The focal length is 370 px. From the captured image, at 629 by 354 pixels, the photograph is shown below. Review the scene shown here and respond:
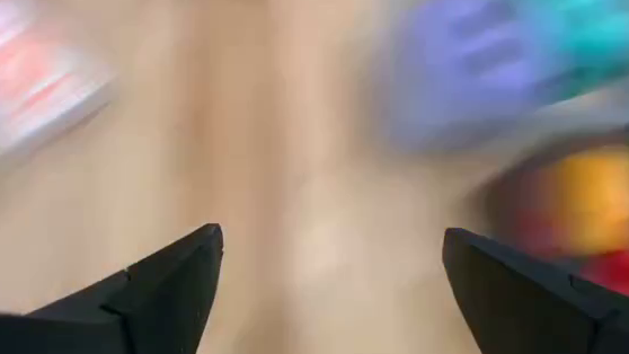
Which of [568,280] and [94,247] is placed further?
[94,247]

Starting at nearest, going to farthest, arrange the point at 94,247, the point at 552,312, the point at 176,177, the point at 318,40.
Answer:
the point at 552,312 < the point at 94,247 < the point at 176,177 < the point at 318,40

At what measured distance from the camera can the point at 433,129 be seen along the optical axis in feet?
0.73

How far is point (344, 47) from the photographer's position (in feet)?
1.01

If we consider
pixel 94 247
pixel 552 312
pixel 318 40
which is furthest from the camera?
pixel 318 40

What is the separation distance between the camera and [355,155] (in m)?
0.28

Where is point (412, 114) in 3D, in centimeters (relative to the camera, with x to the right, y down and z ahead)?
(5.9, -3.8, 22.5)

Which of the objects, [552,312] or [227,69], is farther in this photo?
[227,69]

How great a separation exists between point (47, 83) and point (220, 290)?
0.17 m

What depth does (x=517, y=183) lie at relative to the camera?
0.740ft

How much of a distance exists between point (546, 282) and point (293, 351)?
0.18 metres

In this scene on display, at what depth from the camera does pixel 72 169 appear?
0.744ft

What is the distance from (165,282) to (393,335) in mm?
201

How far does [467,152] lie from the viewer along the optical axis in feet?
0.98

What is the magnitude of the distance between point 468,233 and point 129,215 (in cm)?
20.1

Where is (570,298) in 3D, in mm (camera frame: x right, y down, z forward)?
(45, 21, 66)

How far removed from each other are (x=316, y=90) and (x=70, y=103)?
0.17 meters

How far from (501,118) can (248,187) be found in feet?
0.53

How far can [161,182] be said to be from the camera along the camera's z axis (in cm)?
23.7

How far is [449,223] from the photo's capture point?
273mm

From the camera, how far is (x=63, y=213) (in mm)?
217

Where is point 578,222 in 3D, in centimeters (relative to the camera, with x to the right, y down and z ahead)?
(15.8, 2.7, 22.5)

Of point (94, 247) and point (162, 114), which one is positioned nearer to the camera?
point (94, 247)
